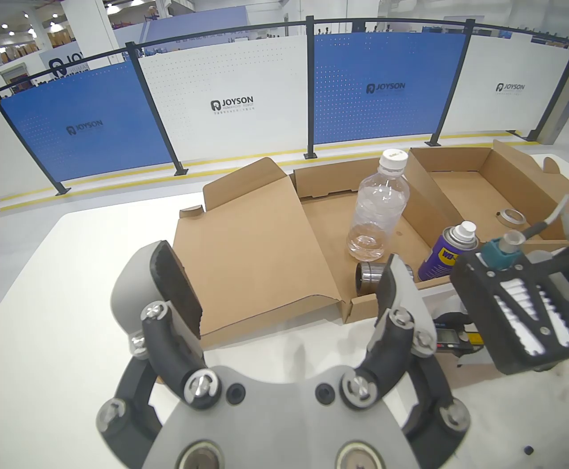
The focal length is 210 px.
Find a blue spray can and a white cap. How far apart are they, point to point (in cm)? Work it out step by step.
Blue spray can: pixel (457, 240), depth ≈ 26.4 cm
White cap: pixel (394, 158), depth ≈ 24.6 cm
Offset in the image plane ≈ 13.3 cm
Depth offset = 26.4 - 24.6 = 1.8 cm
Distance = √(offset in the image plane² + depth offset²) = √(13.3² + 1.8²) = 13.4 cm
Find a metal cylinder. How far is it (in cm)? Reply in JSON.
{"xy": [368, 272], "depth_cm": 29.7}
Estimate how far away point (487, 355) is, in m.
0.178
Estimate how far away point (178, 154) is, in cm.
221.7
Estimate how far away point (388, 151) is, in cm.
25.6
